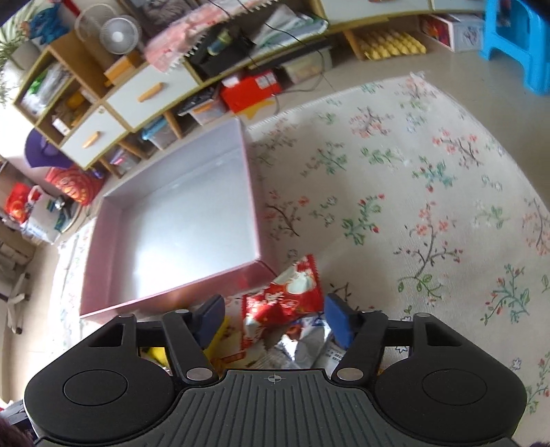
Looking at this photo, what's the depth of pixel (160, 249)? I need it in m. Looks like 0.294 m.
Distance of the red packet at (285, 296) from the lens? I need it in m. 0.176 m, roughly.
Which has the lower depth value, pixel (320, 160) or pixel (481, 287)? Pixel (481, 287) is closer to the camera.
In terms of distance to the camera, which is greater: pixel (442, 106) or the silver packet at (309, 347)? Pixel (442, 106) is more distant.
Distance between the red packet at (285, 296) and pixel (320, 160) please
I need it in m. I get 0.155 m.
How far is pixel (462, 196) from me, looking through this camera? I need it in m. I'd estimate 0.182 m.
